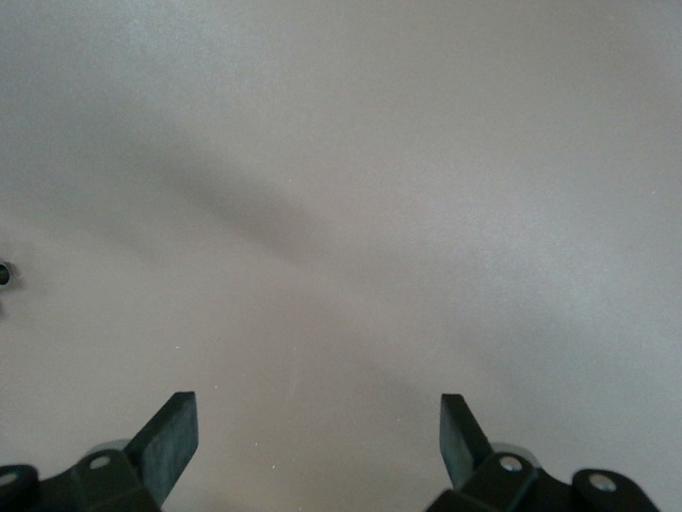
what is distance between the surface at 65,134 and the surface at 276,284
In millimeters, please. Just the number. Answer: 170
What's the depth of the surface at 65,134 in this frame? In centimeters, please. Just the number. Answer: 26.9
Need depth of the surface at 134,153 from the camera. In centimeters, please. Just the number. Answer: 27.3
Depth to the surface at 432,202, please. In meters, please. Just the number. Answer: 0.287
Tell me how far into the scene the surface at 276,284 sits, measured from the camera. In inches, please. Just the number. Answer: 11.8
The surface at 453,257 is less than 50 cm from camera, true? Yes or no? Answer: Yes
